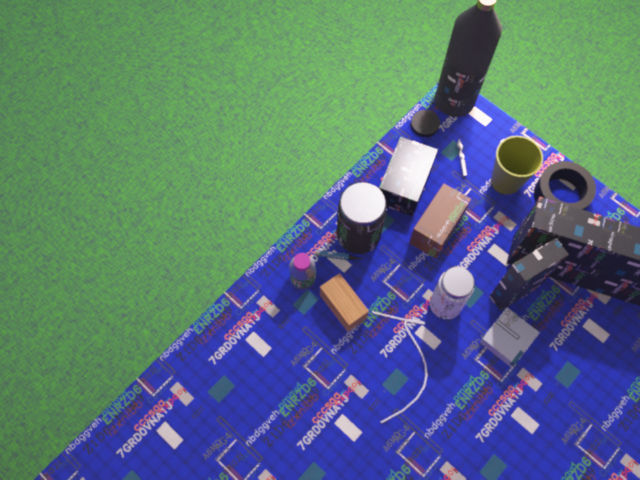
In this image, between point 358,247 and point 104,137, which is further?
point 104,137

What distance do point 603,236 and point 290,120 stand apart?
1298 mm

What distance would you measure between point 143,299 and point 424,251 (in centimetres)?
100.9

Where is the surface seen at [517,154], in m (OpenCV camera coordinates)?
(0.391, -0.169, 1.394)

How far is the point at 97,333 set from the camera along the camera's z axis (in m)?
2.019

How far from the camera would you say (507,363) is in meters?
1.284

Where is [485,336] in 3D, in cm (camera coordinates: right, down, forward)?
(30.1, 17.5, 128.0)

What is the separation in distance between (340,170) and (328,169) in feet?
0.125

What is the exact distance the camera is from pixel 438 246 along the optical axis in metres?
1.311

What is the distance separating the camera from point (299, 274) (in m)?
1.273

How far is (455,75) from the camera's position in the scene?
1.365 m

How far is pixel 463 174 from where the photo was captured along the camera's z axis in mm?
1426

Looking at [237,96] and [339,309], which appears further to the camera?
[237,96]

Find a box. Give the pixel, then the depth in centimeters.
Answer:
[528, 274], 116.9 centimeters

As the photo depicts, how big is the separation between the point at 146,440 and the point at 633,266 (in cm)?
89.4

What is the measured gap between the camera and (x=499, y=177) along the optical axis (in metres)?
1.365

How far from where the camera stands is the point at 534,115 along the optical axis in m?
2.300

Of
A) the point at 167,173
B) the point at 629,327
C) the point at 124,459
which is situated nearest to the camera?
the point at 124,459
